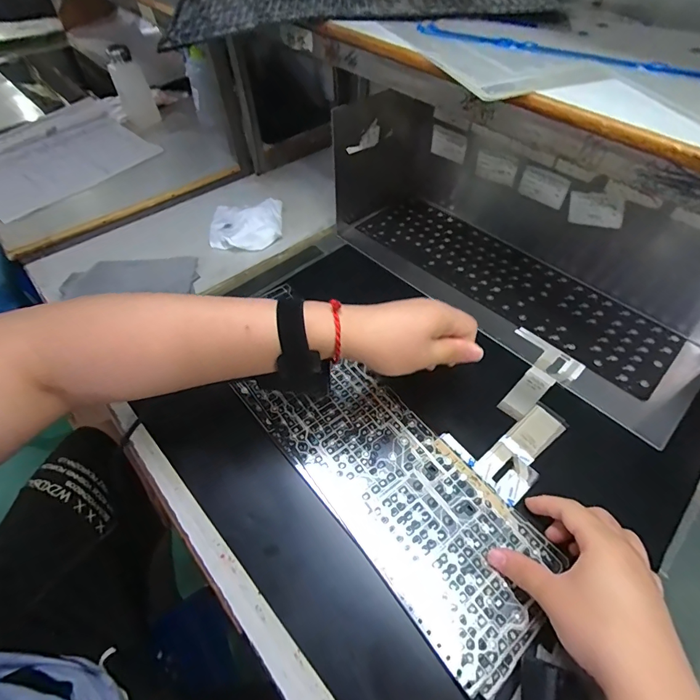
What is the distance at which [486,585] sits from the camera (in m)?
0.315

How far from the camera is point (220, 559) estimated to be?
32.9 cm

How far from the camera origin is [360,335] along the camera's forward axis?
317mm

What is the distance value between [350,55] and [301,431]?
39.4 centimetres

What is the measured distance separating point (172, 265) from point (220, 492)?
0.330 metres

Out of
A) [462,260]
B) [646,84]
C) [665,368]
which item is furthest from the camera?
[462,260]

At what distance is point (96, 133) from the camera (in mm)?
745

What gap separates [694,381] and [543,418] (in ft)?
0.616

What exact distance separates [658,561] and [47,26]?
1535 millimetres

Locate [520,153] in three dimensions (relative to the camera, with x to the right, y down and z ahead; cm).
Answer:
(21.2, -24.4, 49.9)

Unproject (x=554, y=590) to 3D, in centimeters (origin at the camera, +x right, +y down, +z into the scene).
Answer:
(14.1, 16.5, 27.5)

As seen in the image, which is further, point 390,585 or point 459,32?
point 459,32

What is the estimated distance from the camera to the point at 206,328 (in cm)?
30.1

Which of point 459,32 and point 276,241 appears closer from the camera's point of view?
point 459,32

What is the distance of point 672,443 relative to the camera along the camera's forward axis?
39.3 centimetres

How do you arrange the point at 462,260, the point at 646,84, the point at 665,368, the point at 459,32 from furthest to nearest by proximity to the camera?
the point at 462,260
the point at 665,368
the point at 459,32
the point at 646,84

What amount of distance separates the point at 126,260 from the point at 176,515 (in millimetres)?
370

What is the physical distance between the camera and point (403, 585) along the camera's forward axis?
314mm

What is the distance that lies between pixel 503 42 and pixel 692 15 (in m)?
0.228

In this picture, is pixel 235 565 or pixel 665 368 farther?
pixel 665 368

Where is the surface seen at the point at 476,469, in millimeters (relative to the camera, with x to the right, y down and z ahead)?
(118, 111, 372)

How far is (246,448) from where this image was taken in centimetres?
38.7

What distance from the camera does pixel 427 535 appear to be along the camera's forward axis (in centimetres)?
33.7
